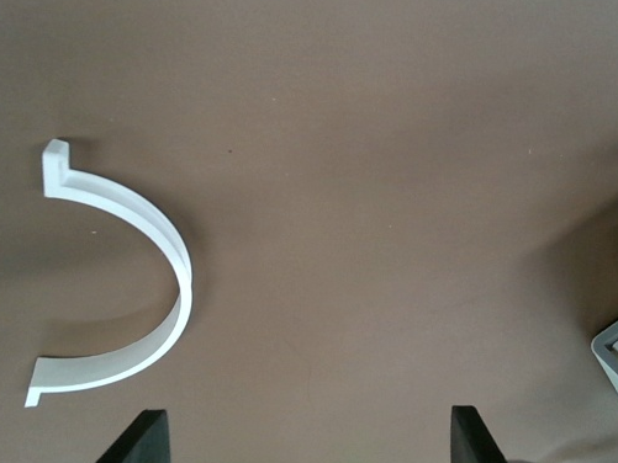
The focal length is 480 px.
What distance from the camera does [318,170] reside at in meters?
0.314

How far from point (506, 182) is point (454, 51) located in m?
0.113

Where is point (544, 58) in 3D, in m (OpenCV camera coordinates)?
(0.156, -0.114, 0.305)

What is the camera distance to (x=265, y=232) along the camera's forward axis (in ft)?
1.084

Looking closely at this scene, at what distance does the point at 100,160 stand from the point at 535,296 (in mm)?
371

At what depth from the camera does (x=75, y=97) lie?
10.39 inches

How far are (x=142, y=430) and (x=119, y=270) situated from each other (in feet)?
0.672

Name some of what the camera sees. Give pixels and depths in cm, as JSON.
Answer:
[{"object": "white curved bracket", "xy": [184, 287], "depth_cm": 31.7}]

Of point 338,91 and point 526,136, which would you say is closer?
point 338,91

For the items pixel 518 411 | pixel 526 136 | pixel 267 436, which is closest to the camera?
pixel 526 136

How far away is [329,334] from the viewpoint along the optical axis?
1.291ft

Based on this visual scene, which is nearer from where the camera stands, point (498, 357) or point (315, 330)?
point (315, 330)

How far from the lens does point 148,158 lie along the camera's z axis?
0.946 feet

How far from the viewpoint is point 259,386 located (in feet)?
1.337

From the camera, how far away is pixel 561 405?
53.2cm

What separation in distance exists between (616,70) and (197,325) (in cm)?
35.2

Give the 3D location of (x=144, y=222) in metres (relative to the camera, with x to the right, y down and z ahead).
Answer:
(-0.094, -0.005, 0.283)

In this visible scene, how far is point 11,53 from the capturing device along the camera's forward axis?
24.7cm
